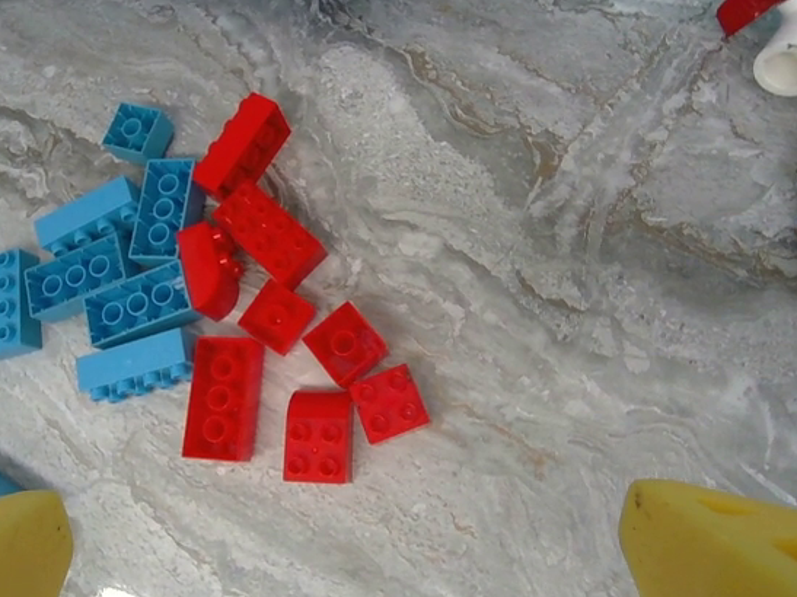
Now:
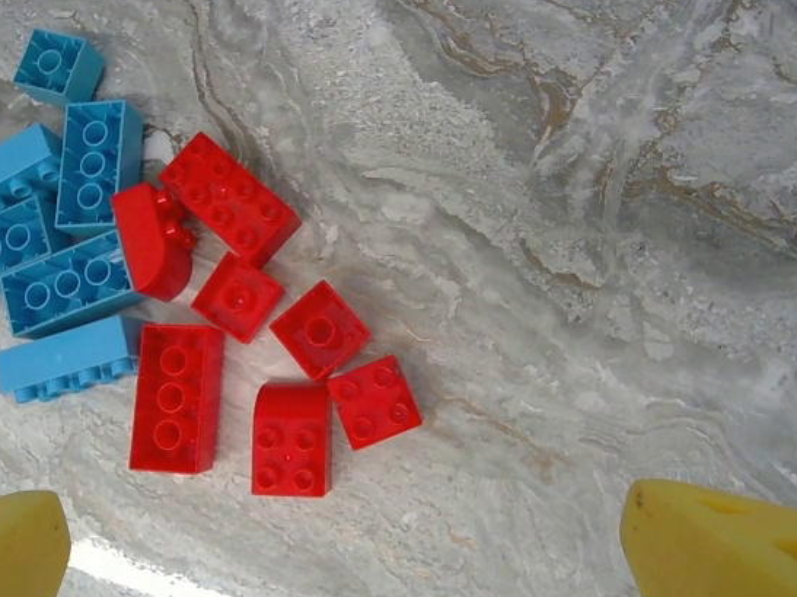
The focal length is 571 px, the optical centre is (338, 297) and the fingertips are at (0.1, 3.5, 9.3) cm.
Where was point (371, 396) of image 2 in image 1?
[386, 397]
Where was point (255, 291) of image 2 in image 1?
[291, 312]
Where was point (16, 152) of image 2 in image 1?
[105, 198]
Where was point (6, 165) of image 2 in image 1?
[96, 208]
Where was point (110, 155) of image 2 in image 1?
[178, 201]
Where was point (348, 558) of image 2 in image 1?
[365, 543]
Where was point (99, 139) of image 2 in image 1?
[171, 188]
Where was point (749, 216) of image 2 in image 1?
[713, 250]
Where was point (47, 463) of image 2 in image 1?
[111, 457]
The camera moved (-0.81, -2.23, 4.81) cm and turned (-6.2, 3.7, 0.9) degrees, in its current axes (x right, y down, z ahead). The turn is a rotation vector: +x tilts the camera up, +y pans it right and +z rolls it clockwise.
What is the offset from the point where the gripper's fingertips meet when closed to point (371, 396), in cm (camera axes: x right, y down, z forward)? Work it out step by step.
Match in image 1: (386, 397)
Lens distortion: small
With the camera's turn undone = (386, 397) rotated by (6.2, -3.7, -0.9) degrees = (350, 334)
Disparity in y = 334 − 396 = -62 px
Pixels from centre = 334 − 297 = 37 px
Depth = (focal length × move down − pixels from centre × move ahead) ÷ disparity = (571 × (-2.23) − 37 × 4.81) ÷ (-62) = (-1273.33 − 177.97) ÷ (-62) = -1451.3 ÷ (-62) = 23.4 cm
Right of the camera = (x − centre x) × depth ÷ focal length = (371 − 338) × 23.4 ÷ 571 = 1.4 cm
Down from the camera = (y − centre y) × depth ÷ focal length = (396 − 297) × 23.4 ÷ 571 = 4.1 cm
Offset = (right, down, depth) − fingertips = (1.4, 4.1, 23.4) − (0.1, 3.5, 9.3) = (1.3, 0.6, 14.1) cm
Between the fingers? no
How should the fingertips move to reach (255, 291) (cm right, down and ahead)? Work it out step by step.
Match in image 1: (291, 312)
Lens distortion: small
With the camera's turn undone = (291, 312) rotated by (6.2, -3.7, -0.9) degrees = (253, 251)
Disparity in y = 251 − 291 = -40 px
Pixels from centre = 251 − 297 = -46 px
Depth = (focal length × move down − pixels from centre × move ahead) ÷ disparity = (571 × (-2.23) − (-46) × 4.81) ÷ (-40) = (-1273.33 − (-221.26)) ÷ (-40) = -1052.07 ÷ (-40) = 26.3 cm
Right of the camera = (x − centre x) × depth ÷ focal length = (255 − 338) × 26.3 ÷ 571 = -3.8 cm
Down from the camera = (y − centre y) × depth ÷ focal length = (291 − 297) × 26.3 ÷ 571 = -0.3 cm
Offset = (right, down, depth) − fingertips = (-3.8, -0.3, 26.3) − (0.1, 3.5, 9.3) = (-3.9, -3.8, 17.0) cm
Between the fingers? no
